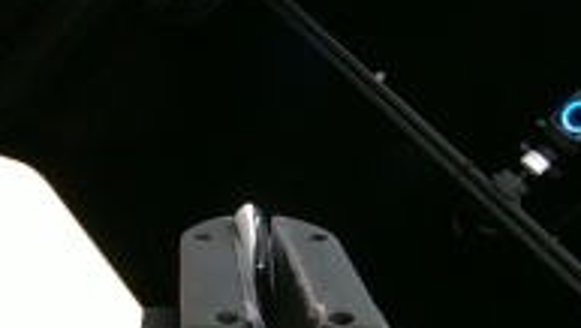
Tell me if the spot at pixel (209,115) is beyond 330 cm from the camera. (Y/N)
N

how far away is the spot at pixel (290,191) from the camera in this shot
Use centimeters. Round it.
146 cm

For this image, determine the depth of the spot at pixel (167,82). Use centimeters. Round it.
162 cm

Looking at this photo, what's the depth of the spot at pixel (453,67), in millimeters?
1382 mm

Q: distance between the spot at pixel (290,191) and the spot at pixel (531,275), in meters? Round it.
0.51 m

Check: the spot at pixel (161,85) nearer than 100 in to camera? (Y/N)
Y

